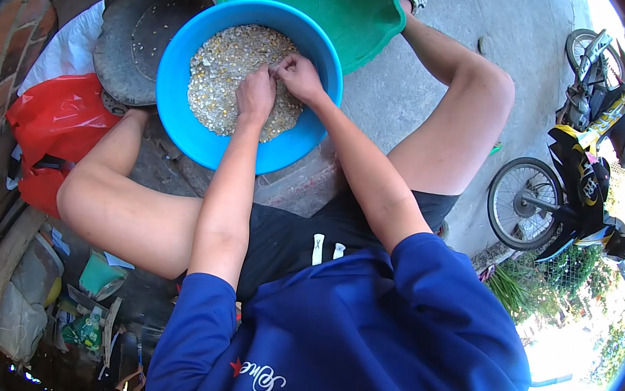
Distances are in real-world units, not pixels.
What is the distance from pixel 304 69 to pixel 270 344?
47.9 cm

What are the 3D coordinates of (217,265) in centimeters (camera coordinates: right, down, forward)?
(-11.6, 8.6, 26.2)

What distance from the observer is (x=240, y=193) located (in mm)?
347

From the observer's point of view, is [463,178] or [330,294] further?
[463,178]

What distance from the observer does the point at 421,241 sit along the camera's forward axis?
256 millimetres

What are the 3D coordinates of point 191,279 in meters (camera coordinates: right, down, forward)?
(-0.146, 0.102, 0.246)

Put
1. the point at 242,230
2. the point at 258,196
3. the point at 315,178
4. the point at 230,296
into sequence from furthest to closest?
1. the point at 258,196
2. the point at 315,178
3. the point at 242,230
4. the point at 230,296

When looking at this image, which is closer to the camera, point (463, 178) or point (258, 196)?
point (463, 178)

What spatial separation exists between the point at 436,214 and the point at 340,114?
0.245 m

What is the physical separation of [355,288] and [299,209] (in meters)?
0.238

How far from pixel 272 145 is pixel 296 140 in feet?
0.217

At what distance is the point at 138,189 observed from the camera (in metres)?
0.310

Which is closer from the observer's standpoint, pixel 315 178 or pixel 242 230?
pixel 242 230

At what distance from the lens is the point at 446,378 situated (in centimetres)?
12.7

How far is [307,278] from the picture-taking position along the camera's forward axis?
326 millimetres

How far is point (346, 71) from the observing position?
55.9 cm

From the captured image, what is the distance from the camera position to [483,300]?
0.170 m

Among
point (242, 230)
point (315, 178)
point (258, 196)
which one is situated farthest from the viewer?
point (258, 196)

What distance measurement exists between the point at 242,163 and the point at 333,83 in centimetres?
25.2

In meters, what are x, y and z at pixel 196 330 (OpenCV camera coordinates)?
(-0.124, 0.146, 0.200)

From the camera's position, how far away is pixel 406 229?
0.901 feet

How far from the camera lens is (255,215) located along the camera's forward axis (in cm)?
41.4

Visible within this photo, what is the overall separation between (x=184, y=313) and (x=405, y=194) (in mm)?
320
